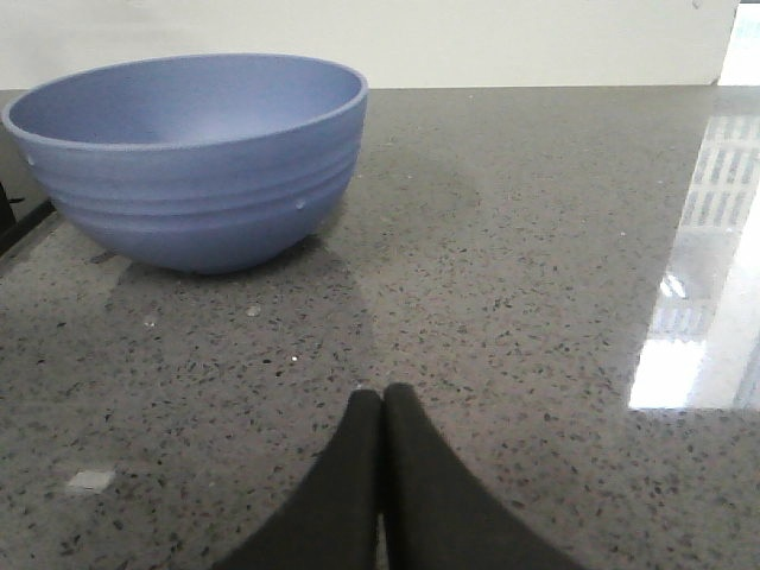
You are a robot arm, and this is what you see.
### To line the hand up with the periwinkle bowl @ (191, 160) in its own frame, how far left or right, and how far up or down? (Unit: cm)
left: 6.4 / up: 3.7

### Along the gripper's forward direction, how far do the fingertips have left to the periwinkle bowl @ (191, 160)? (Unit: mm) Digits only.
98

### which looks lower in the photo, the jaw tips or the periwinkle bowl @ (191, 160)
the jaw tips

